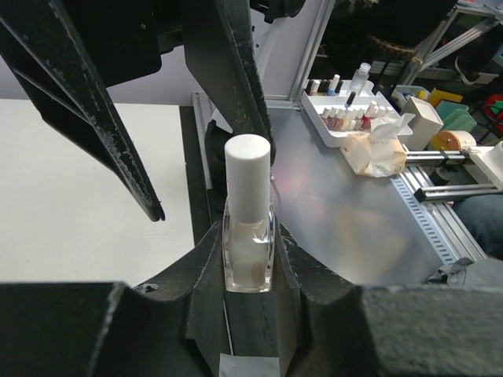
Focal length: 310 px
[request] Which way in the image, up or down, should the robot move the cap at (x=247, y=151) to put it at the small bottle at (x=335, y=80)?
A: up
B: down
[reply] A
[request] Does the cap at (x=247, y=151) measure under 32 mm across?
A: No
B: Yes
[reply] B
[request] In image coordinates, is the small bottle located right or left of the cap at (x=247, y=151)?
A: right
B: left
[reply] A
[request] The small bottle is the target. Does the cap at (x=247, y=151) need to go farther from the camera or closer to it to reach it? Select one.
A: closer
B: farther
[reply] B
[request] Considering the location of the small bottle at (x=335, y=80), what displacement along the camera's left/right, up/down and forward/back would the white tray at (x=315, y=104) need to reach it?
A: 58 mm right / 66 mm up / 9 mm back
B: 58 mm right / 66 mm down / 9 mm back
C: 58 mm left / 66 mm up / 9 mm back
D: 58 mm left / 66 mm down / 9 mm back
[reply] A
